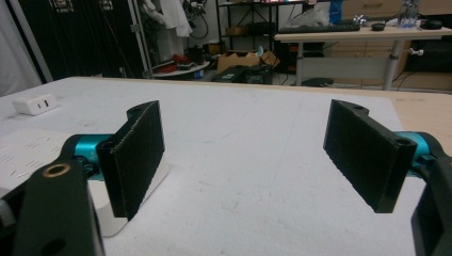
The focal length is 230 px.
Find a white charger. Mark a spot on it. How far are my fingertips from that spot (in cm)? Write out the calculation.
Where the fingertips would meet: at (243, 145), depth ≈ 11.2 cm
White charger: at (35, 104), depth ≈ 42.2 cm
Ahead = object depth - fingertip depth = 42.2 - 11.2 = 31.0 cm
Right of the fingertips ≈ -35.8 cm
Down from the fingertips ≈ -5.3 cm
Distance = sqrt(ahead^2 + right^2 + down^2) = sqrt(31.0^2 + (-35.8)^2 + (-5.3)^2) = 47.7 cm
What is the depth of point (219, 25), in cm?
310.8
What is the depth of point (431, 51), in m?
1.91
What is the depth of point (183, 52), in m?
3.17
